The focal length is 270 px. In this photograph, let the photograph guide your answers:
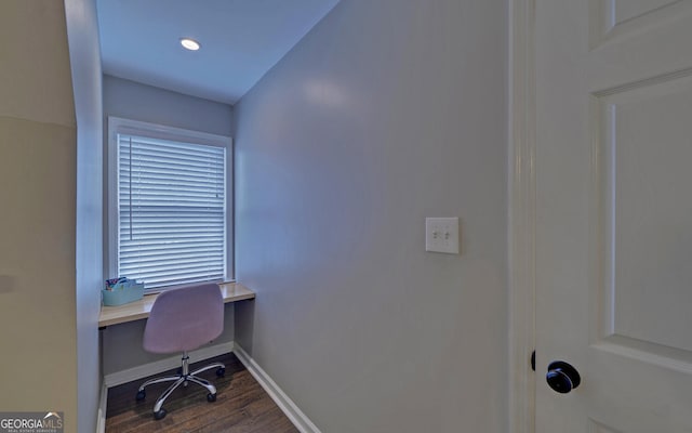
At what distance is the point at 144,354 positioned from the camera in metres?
2.39

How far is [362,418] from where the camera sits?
133 centimetres

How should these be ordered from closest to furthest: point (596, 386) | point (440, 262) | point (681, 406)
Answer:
point (681, 406)
point (596, 386)
point (440, 262)

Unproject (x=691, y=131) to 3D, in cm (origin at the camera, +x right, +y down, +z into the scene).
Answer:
(70, -17, 55)

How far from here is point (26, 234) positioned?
73 centimetres

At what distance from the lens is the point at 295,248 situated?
188 cm

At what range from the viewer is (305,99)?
5.83ft

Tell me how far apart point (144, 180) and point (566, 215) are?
2.98 meters

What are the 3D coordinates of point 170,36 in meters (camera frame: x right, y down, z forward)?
(-1.16, -1.19, 1.79)

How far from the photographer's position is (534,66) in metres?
0.76

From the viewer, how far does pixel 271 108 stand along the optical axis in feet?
7.14

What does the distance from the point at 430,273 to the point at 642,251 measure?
57 cm

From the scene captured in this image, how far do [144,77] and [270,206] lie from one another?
157 centimetres

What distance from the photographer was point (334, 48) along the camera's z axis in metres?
1.52

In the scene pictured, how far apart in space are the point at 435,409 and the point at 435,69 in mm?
1280

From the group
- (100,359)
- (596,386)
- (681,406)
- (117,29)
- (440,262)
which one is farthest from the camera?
(100,359)

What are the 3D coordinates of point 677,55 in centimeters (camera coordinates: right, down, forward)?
(69, -33, 56)

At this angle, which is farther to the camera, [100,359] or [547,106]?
[100,359]

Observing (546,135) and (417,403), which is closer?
(546,135)

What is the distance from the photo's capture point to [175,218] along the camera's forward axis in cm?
260

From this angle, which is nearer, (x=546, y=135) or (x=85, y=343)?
(x=546, y=135)

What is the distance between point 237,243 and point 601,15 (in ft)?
9.51

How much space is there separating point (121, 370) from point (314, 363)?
1.87 meters
